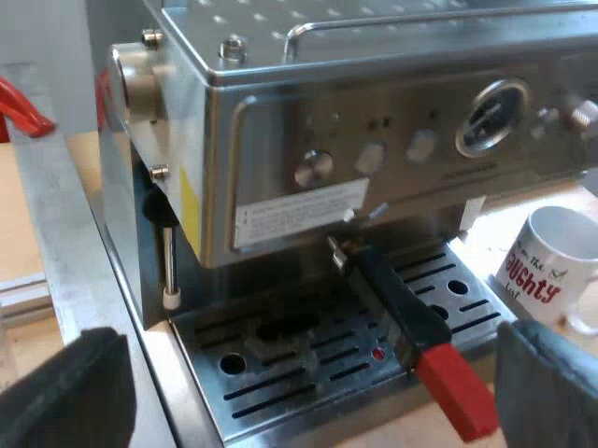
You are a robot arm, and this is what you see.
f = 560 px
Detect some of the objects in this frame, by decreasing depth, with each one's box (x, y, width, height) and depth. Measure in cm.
1. red clamp: [0, 77, 55, 66], 60.6 cm
2. white mug: [496, 206, 102, 129], 52.4 cm
3. metal bar: [0, 271, 46, 23], 48.9 cm
4. metal bar: [0, 63, 177, 385], 46.1 cm
5. metal bar: [164, 228, 14, 67], 41.2 cm
6. black and red portafilter: [328, 237, 171, 204], 28.7 cm
7. metal bar: [284, 2, 314, 59], 22.9 cm
8. silver espresso machine: [87, 0, 511, 447], 22.4 cm

